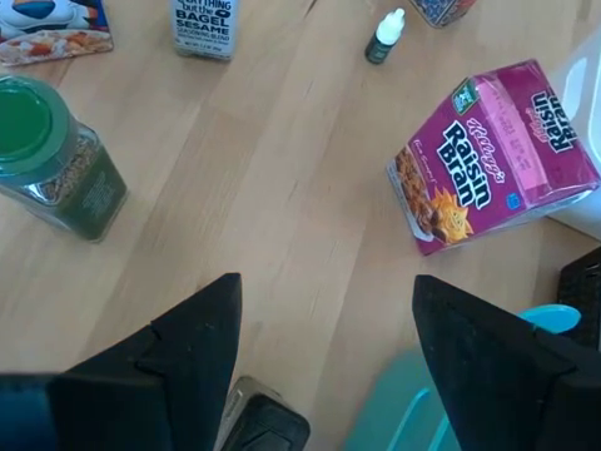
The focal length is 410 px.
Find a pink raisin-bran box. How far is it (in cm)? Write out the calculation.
Position in the image: (496, 149)
Opposite edges: (458, 85), (513, 224)
Apparent size = sqrt((513 - 458)^2 + (224 - 85)^2) = 149 px
Real size: about 7.3 cm
Depth = focal length * real size / apparent size = 410 * 7.3 / 149 = 20.1 cm
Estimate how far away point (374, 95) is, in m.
0.324
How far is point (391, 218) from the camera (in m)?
0.298
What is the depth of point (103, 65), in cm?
28.6
